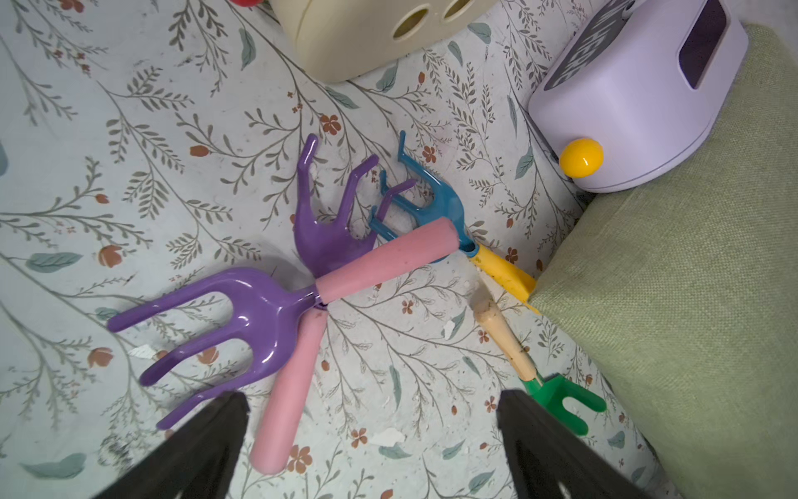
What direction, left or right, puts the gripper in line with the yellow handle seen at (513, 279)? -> Looks like right.
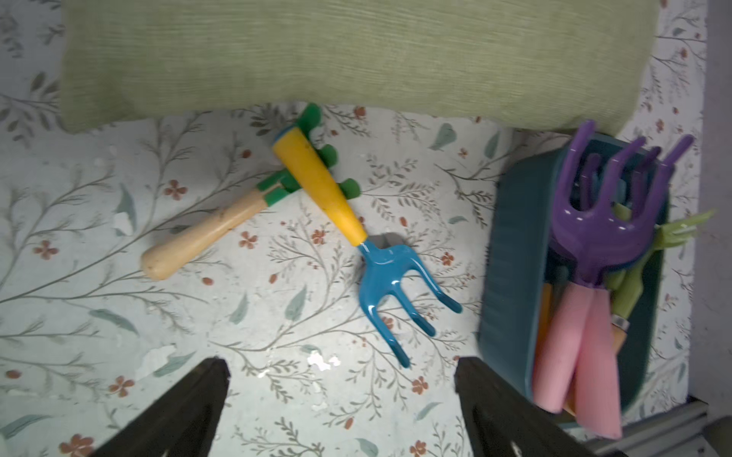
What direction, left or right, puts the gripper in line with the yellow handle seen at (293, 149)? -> Looks like left.
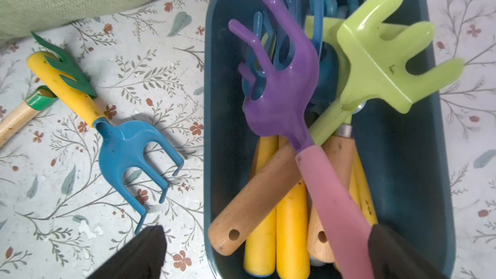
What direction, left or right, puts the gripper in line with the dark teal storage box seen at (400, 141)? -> Looks like right.
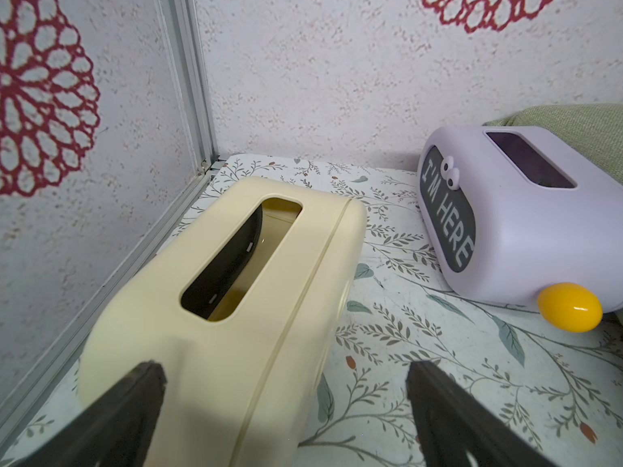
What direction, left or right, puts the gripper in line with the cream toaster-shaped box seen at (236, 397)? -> Looks like left.
